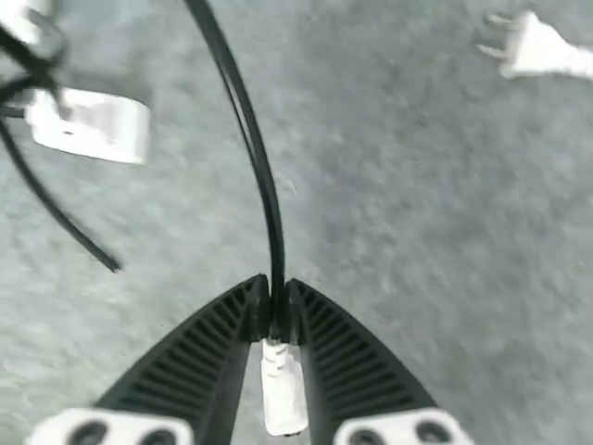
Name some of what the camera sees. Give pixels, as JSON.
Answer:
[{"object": "white plug", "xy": [283, 394]}]

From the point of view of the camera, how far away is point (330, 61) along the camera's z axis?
196mm

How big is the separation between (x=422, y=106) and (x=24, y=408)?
0.923 feet

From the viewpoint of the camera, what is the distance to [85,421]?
0.07 meters

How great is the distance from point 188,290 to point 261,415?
3.10 inches

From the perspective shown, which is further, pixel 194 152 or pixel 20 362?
pixel 20 362

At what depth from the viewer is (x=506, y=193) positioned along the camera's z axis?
195 mm

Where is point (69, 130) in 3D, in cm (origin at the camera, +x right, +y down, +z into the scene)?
(-11.6, -4.6, 20.7)

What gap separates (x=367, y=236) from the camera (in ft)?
0.68

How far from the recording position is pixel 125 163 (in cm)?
21.9

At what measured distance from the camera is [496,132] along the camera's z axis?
0.19 metres

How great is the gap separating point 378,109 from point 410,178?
3.6 cm

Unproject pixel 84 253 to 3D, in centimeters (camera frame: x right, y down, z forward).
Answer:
(-11.9, 1.7, 22.8)

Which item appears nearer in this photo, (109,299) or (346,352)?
(346,352)

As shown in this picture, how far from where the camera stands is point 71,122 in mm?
205

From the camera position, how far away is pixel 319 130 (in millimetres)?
201

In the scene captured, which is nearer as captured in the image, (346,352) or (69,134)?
(346,352)

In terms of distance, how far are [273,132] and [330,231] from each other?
56 millimetres
